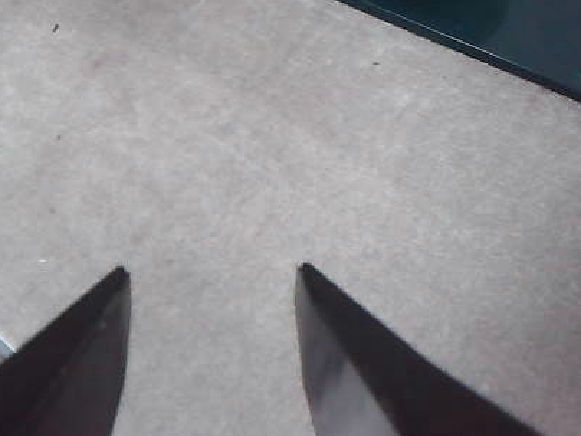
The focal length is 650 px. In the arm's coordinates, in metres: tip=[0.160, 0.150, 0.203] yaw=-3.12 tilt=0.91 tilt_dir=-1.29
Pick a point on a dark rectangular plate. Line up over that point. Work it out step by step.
Dark rectangular plate: at (551, 5)
Spot straight below the gripper: (341, 400)
Error right in the image ≈ 0.120 m
Error up in the image ≈ 0.178 m
Image right, in the arm's axes = (cos(yaw), sin(yaw)) = (cos(-3.12), sin(-3.12)) = (-1.000, -0.022)
Image up, in the arm's axes = (-sin(yaw), cos(yaw)) = (0.022, -1.000)
Move = error right × image right + error up × image up = 0.120 × (-1.000, -0.022) + 0.178 × (0.022, -1.000) = (-0.116, -0.181) m
Goal = tip + move = (0.160, 0.150) + (-0.116, -0.181) = (0.044, -0.031) m
Distance to move = √((-0.116)² + (-0.181)²) = 0.215 m
Already lined up (within 0.02 m)? 0.215 ≥ 0.02, so no
